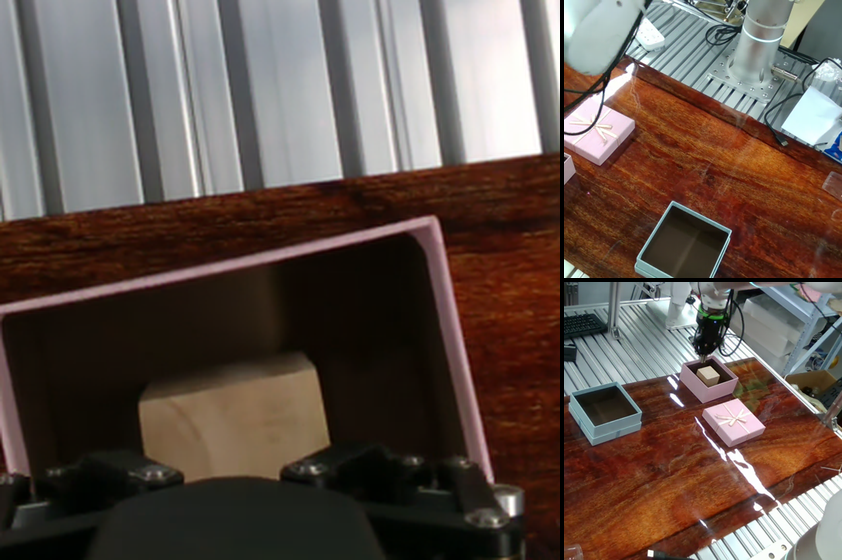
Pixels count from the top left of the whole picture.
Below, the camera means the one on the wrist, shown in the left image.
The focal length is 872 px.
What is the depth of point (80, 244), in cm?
34.6
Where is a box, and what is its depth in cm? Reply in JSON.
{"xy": [450, 328], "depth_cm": 27.7}
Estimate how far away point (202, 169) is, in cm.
35.0
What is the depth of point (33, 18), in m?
0.350
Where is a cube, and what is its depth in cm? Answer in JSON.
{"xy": [231, 411], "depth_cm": 28.2}
